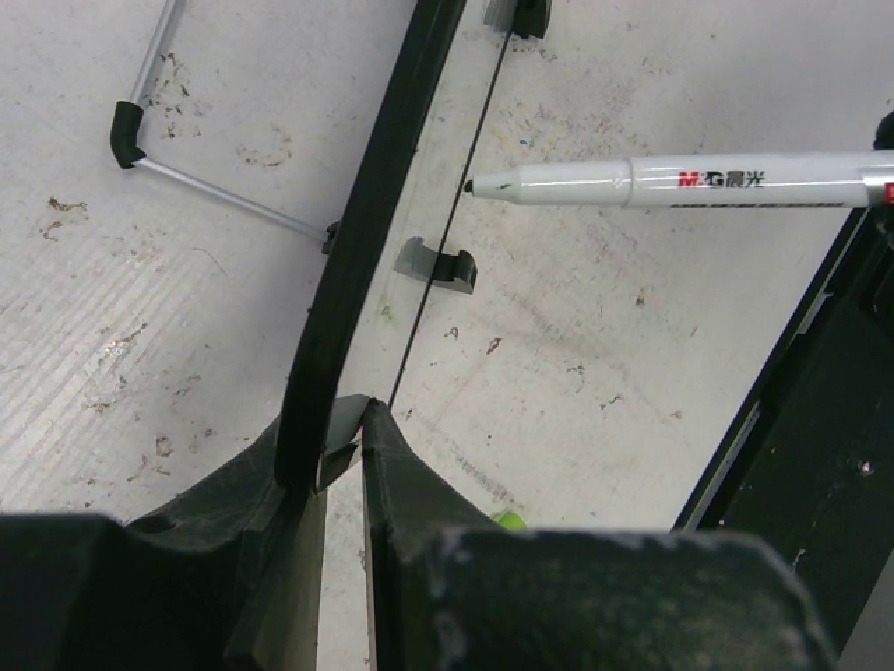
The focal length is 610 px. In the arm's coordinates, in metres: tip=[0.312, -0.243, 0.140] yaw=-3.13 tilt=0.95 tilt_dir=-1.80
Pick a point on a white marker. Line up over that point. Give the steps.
White marker: at (855, 178)
Going straight down, the gripper lands at: (263, 387)
Error right in the image: about 0.078 m
Error up in the image: about 0.046 m
Image right, in the arm's axes = (cos(yaw), sin(yaw)) = (cos(-3.13), sin(-3.13)) = (-1.000, -0.012)
Image up, in the arm's axes = (-sin(yaw), cos(yaw)) = (0.012, -1.000)
Move = error right * image right + error up * image up = 0.078 * (-1.000, -0.012) + 0.046 * (0.012, -1.000) = (-0.077, -0.047) m
Goal = tip + move = (0.312, -0.243) + (-0.077, -0.047) = (0.235, -0.290) m
Length of the move = sqrt((-0.077)^2 + (-0.047)^2) = 0.090 m
Lined up already (within 0.02 m)? 0.090 >= 0.02, so no
